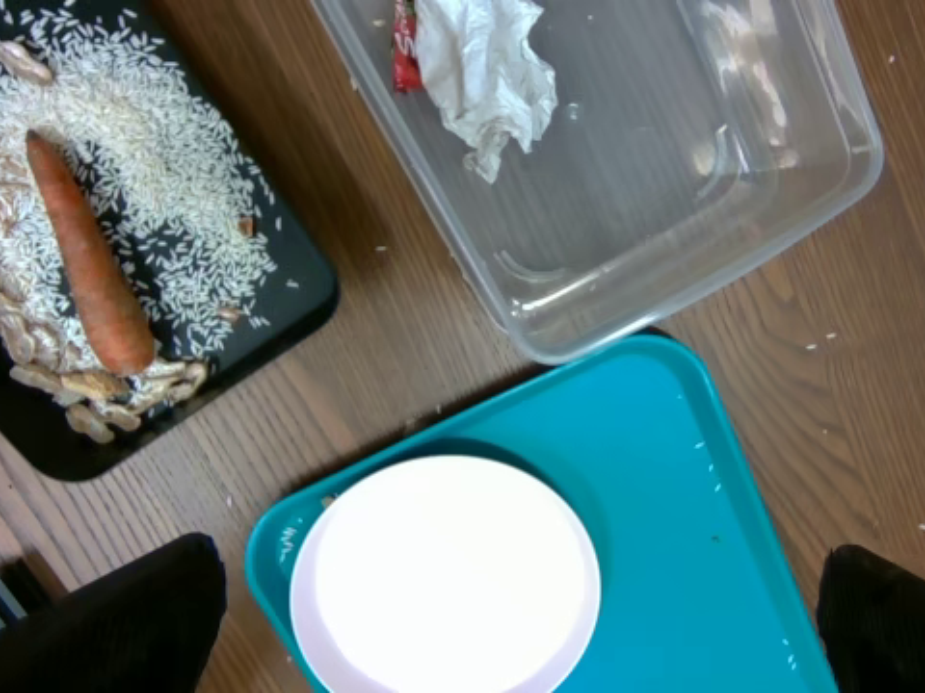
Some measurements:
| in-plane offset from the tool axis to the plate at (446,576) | Left 0.048 m and down 0.221 m |
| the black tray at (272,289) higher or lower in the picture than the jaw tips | Higher |
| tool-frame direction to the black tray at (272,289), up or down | Down |
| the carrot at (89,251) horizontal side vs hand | Left |
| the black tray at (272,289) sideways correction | Left 0.138 m |
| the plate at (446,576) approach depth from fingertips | 0.211 m |
